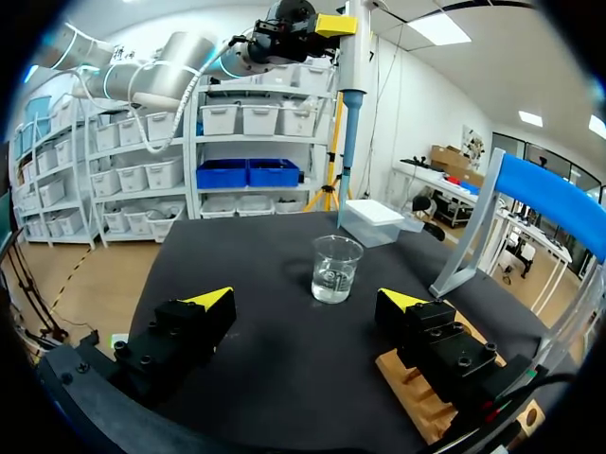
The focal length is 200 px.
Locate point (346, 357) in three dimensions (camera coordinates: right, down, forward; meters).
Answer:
(0.046, 0.159, 0.190)

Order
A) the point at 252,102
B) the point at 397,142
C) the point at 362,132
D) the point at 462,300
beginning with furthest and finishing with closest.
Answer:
1. the point at 397,142
2. the point at 362,132
3. the point at 252,102
4. the point at 462,300

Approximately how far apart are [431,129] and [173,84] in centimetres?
350.7

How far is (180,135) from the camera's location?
135.6cm

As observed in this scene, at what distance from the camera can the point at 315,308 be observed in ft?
0.857

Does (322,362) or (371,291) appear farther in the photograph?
(371,291)

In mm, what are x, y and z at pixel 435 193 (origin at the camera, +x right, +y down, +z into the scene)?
(2126, -451, 2808)

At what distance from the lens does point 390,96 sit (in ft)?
7.045

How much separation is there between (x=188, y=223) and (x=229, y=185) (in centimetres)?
112.6

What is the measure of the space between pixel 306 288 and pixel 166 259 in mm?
271

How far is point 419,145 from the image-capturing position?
8.598 feet

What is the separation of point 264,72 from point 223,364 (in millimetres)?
440

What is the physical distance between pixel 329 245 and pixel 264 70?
0.317m

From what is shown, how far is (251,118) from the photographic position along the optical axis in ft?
4.293

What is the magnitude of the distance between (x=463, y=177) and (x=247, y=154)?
9.847 feet

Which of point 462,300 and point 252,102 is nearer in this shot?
point 462,300

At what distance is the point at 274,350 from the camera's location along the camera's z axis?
19.3 centimetres

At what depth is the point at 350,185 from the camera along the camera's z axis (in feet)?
8.204

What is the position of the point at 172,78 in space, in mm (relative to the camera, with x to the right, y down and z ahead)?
(-221, -235, 208)

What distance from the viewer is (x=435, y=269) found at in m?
0.355

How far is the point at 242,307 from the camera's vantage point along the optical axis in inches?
9.75

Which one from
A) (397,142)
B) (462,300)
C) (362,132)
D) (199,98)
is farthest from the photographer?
(397,142)
